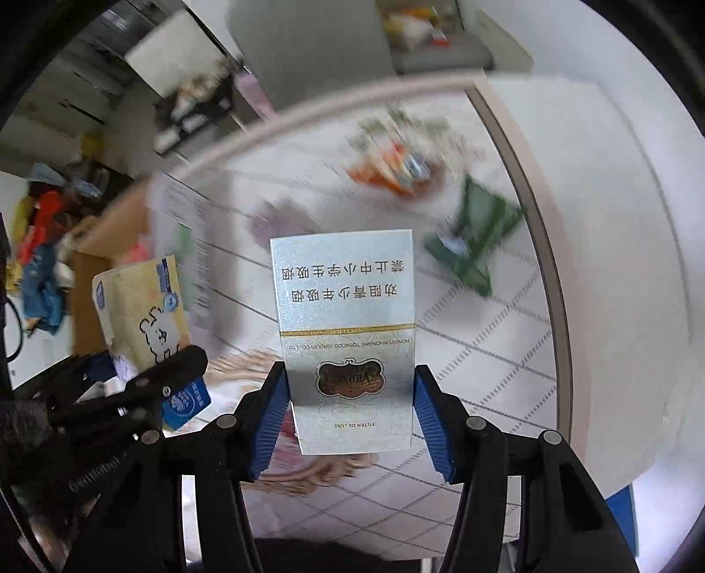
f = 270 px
Q: What's the depth of pixel (x=480, y=158) in this frame (cm)?
A: 26.2 centimeters
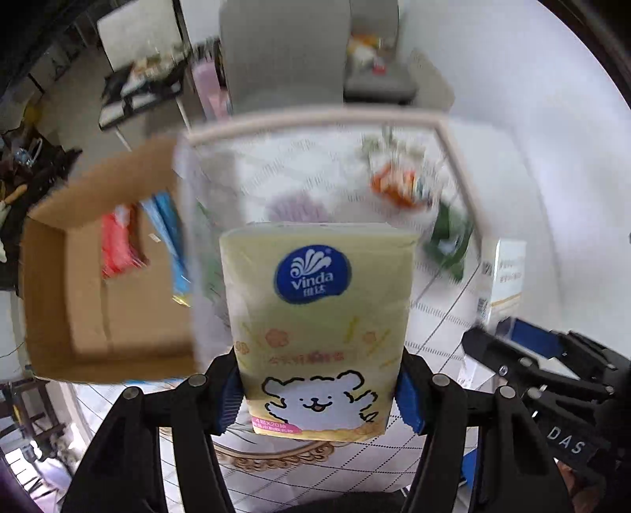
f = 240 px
Q: What's the depth of pixel (x=223, y=112) in this frame (cm)?
A: 79.8 centimeters
